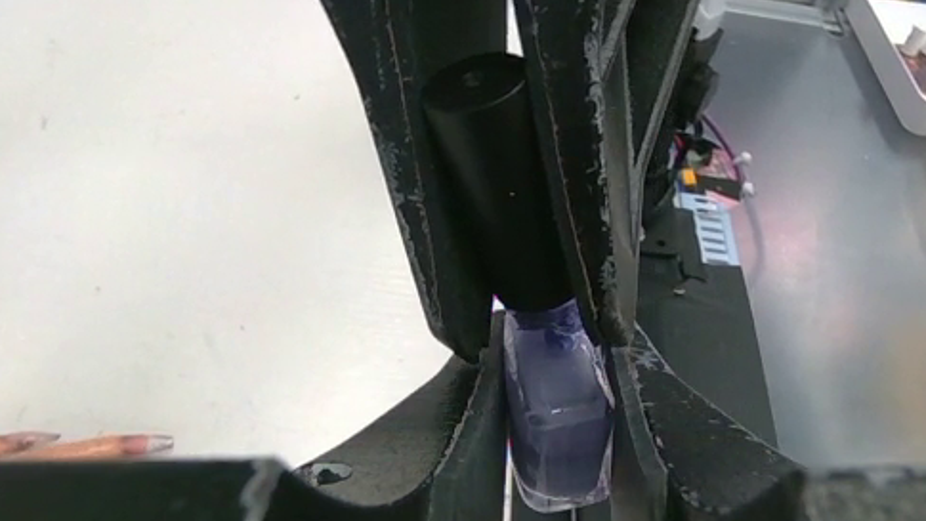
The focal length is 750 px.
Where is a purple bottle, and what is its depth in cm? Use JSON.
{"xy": [560, 447], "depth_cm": 10.9}
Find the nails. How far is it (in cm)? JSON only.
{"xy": [44, 437], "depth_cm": 38.5}
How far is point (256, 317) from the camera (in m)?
0.46
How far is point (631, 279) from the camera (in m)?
0.11
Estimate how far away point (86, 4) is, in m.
0.62
